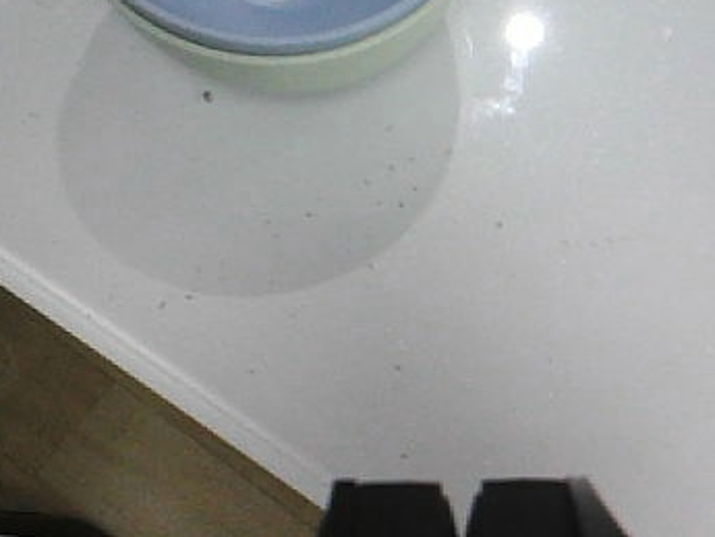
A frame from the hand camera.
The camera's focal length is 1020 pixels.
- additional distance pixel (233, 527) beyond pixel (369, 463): 77 cm
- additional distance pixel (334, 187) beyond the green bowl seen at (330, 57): 5 cm
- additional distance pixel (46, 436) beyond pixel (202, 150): 78 cm
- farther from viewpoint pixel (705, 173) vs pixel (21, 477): Pixel (21, 477)
